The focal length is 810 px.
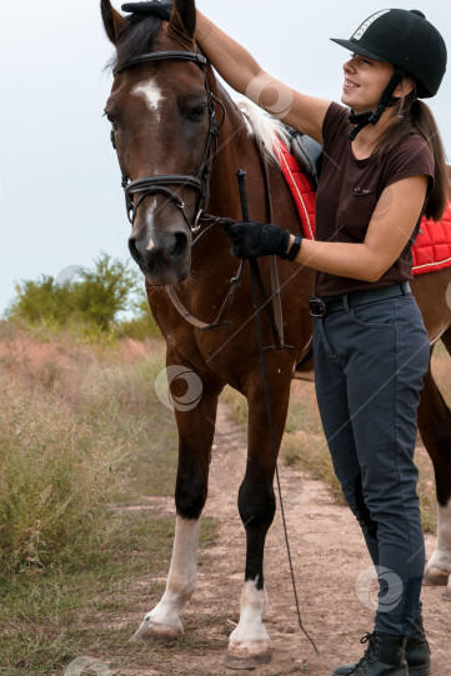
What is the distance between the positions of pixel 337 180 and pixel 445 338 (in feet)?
8.00

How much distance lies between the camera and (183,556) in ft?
13.1

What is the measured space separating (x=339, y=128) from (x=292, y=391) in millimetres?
10215

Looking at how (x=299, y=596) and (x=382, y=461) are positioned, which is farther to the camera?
(x=299, y=596)

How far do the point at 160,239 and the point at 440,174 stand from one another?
111cm

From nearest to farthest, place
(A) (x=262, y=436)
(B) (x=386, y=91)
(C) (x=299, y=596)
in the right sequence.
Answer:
(B) (x=386, y=91)
(A) (x=262, y=436)
(C) (x=299, y=596)

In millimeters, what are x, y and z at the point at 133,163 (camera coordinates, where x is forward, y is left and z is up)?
(3019, 346, 656)

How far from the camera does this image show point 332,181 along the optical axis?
3.13 meters

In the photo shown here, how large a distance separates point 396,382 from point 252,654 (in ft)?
4.74

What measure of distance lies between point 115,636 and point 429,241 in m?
2.66

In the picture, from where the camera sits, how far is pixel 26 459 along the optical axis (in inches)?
194

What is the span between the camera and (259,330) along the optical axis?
350cm

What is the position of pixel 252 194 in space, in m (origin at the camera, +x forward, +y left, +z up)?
(3.65, -0.13, 0.65)

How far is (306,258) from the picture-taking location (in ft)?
9.23

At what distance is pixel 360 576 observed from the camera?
4479 mm

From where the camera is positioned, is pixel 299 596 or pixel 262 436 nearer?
pixel 262 436

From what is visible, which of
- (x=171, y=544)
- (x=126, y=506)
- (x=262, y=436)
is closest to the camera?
(x=262, y=436)

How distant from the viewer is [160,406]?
548 inches

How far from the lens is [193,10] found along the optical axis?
3.21 meters

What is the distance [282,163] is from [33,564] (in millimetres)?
2666

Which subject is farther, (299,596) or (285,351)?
(299,596)

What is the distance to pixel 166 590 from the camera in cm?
394

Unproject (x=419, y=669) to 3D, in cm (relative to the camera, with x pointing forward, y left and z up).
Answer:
(333, -79, -135)
